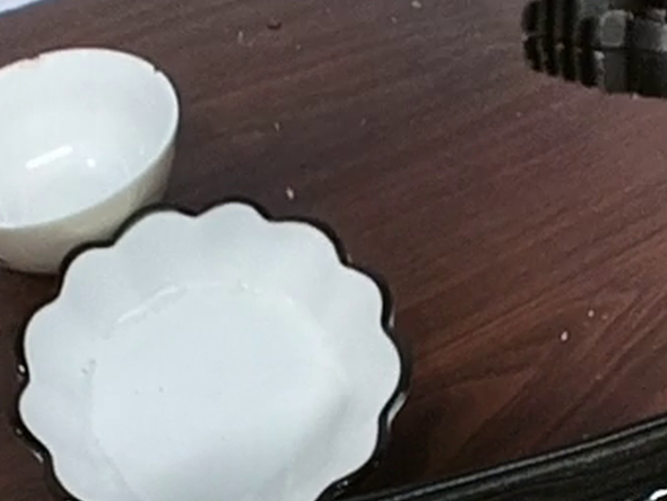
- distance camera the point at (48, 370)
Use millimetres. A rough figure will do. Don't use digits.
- Two hundred twenty-five millimetres.
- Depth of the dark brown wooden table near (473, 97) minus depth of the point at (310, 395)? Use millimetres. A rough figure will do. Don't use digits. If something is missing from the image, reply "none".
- One hundred forty-six millimetres.
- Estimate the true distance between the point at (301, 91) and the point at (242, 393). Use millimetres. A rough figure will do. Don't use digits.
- Two hundred five millimetres.
